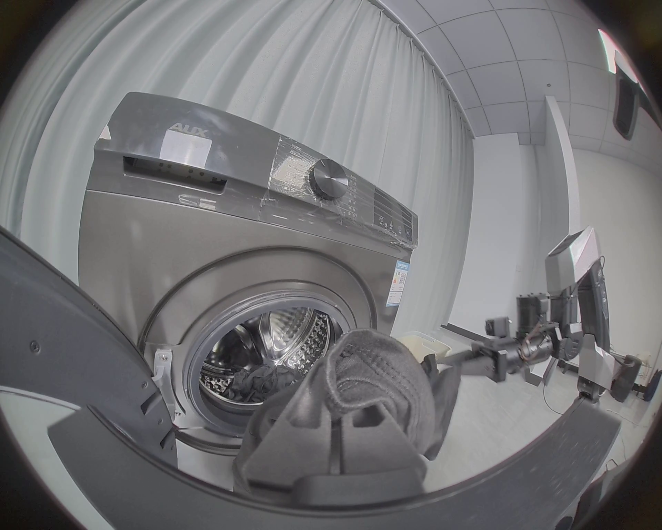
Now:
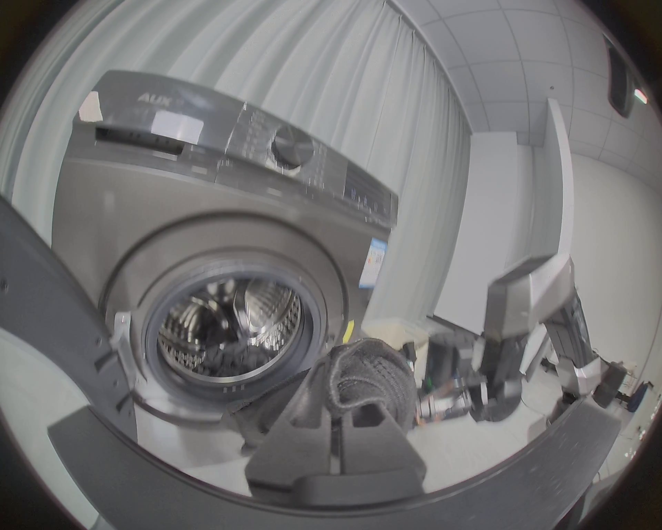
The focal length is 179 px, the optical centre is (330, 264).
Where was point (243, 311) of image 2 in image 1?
[268, 332]
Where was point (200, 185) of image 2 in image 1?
[243, 222]
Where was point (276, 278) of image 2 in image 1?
[313, 307]
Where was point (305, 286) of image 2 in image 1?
[340, 311]
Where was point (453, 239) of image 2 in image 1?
[462, 246]
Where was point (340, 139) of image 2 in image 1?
[351, 156]
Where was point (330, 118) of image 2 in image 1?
[341, 137]
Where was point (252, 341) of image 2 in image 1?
[277, 361]
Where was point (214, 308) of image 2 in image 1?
[240, 332]
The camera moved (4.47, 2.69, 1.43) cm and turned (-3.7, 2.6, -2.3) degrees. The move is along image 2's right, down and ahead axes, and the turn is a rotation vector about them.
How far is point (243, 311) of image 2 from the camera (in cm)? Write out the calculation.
Match in image 1: (268, 332)
Lens distortion: too large to triangulate
Depth ≈ 54.6 cm
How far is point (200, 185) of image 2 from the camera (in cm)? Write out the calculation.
Match in image 1: (243, 222)
Lens distortion: too large to triangulate
Depth ≈ 17.0 cm
